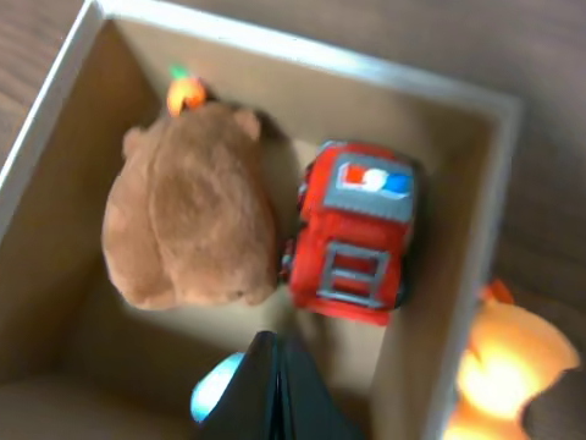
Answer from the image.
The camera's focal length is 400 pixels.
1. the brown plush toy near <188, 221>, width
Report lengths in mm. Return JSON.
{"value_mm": 73}
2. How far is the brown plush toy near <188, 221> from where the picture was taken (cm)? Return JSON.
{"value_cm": 16.2}
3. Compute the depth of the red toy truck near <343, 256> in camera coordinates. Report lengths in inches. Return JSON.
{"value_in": 7.3}
